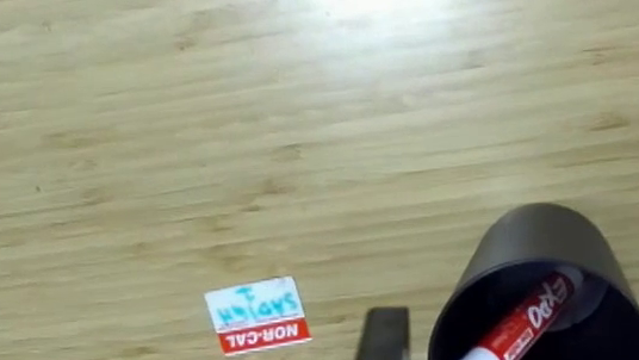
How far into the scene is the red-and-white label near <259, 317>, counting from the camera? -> about 0.481 m
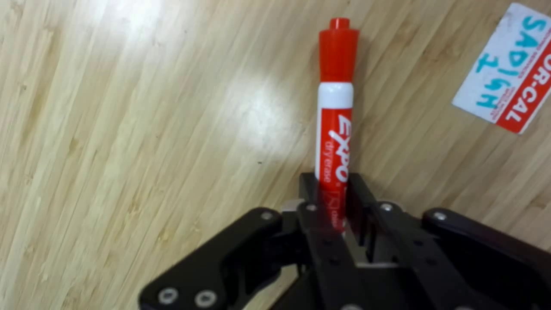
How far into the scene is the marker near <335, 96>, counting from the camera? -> about 0.142 m
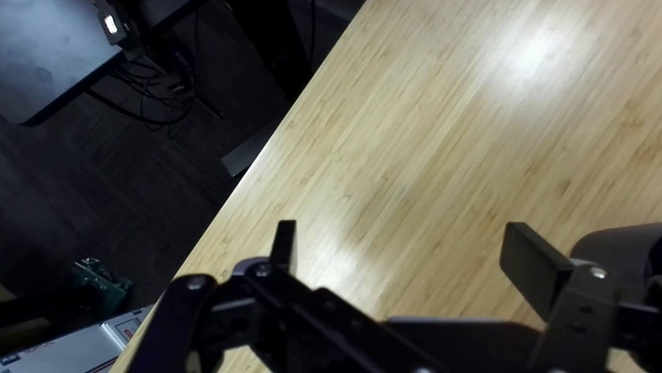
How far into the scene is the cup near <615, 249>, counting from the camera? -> about 0.290 m
